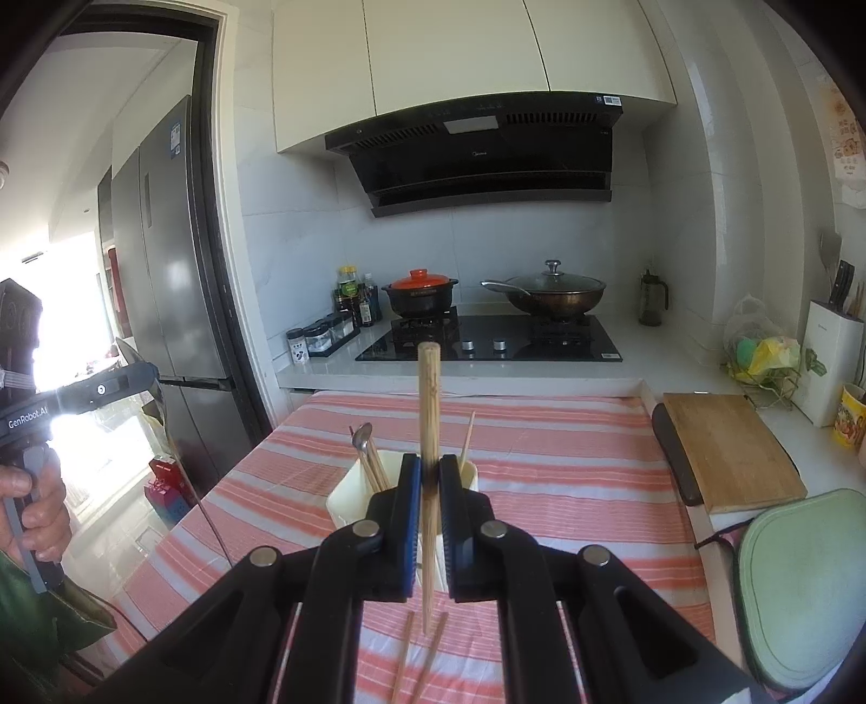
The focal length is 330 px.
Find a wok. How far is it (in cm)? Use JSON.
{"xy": [551, 294], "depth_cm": 80.9}
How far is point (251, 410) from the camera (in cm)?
98.6
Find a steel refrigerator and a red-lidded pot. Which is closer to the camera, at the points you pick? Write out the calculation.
Steel refrigerator: at (211, 426), depth: about 114.7 cm
Red-lidded pot: at (422, 294), depth: about 98.8 cm
Comparison: 98.8 < 114.7
Closer: red-lidded pot
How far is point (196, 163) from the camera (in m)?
0.648
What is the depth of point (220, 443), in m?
1.175
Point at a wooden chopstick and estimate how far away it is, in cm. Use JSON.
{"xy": [443, 619], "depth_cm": 31.4}
